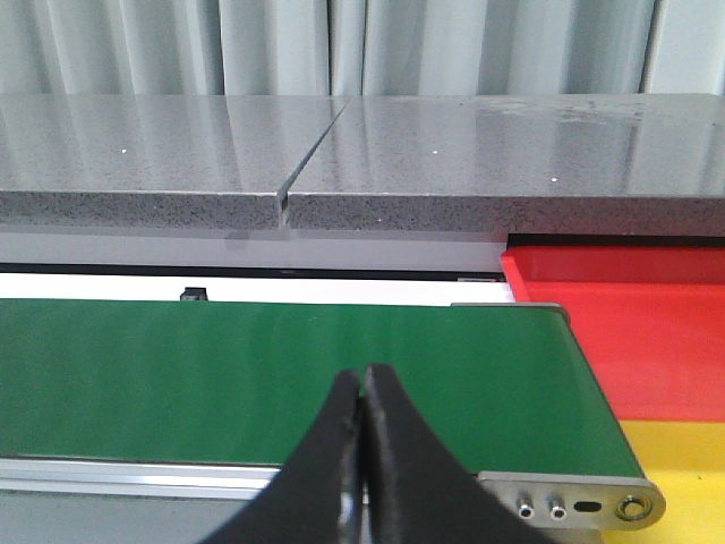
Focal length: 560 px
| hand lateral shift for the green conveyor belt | Left by 3.9 inches. |
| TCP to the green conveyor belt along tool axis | 6.9 inches. |
